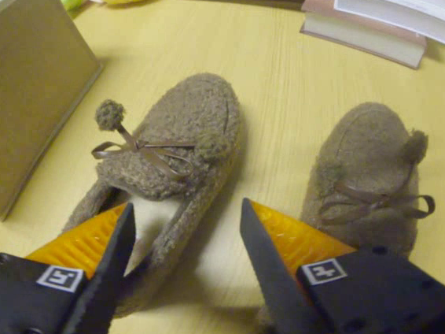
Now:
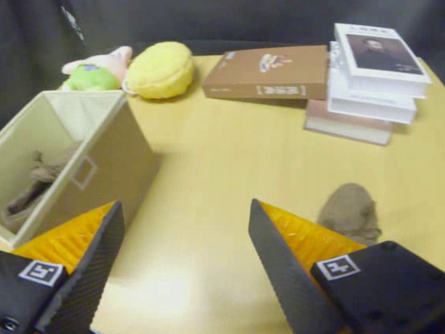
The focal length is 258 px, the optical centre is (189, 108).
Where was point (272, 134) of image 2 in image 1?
[256, 36]
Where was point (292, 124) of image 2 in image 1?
[285, 26]
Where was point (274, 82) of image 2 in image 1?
out of view
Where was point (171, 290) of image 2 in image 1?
hidden
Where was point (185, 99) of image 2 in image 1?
[154, 2]
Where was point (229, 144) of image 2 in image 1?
[195, 47]
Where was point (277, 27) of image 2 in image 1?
out of view
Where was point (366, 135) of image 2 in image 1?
[389, 46]
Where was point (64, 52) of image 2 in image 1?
out of view
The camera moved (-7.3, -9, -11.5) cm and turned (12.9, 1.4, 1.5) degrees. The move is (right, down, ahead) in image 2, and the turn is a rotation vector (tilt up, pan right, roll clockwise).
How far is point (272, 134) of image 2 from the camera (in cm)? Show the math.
Same point in image 1: (256, 36)
Lens distortion: too large to triangulate
Estimated depth ~ 45.1 cm
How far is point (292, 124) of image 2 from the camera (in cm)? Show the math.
Same point in image 1: (285, 26)
Lens distortion: too large to triangulate
Estimated depth ~ 45.6 cm
